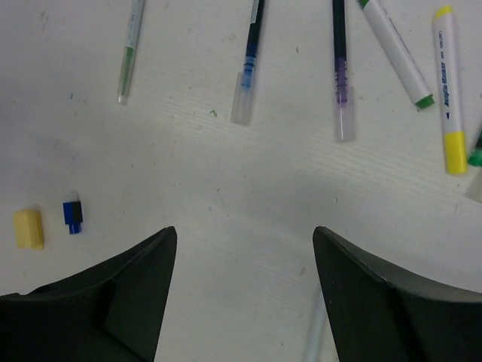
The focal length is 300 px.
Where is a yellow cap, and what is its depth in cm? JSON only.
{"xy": [456, 152], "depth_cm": 21.3}
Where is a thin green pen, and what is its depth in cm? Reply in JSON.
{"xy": [126, 63], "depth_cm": 28.3}
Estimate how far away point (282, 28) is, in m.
0.25
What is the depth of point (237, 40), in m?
0.26
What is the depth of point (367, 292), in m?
0.08
